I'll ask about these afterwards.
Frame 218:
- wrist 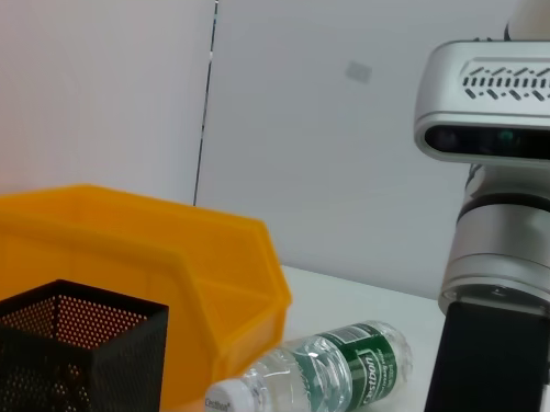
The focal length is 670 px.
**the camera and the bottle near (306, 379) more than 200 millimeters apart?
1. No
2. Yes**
2

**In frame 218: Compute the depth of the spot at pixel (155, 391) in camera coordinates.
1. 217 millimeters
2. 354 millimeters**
2

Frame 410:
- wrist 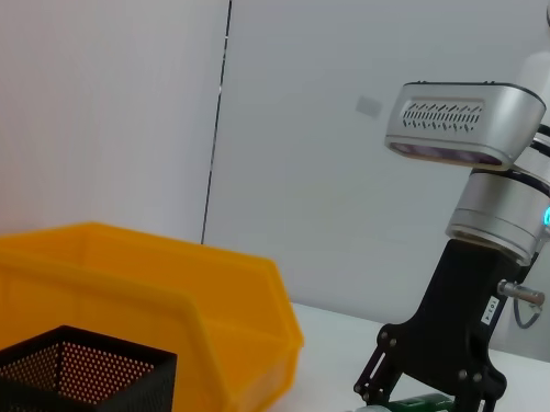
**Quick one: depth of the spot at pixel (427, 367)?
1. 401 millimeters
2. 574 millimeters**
1

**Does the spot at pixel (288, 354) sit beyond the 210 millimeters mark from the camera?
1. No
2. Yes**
2

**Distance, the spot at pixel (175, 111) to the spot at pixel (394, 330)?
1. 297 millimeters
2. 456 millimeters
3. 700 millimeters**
2

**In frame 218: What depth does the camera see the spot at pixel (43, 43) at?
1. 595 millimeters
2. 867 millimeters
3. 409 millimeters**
1

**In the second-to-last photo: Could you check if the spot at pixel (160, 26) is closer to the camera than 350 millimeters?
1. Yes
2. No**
2

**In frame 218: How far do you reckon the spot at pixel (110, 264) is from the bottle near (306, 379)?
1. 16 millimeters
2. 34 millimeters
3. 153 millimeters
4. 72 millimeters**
3

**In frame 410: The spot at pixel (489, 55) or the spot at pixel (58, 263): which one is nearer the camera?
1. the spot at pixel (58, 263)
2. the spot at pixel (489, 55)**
1

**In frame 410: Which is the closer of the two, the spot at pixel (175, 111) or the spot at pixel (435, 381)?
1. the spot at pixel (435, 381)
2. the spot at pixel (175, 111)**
1

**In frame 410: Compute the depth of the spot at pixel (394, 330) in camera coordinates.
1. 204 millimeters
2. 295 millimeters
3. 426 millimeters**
3

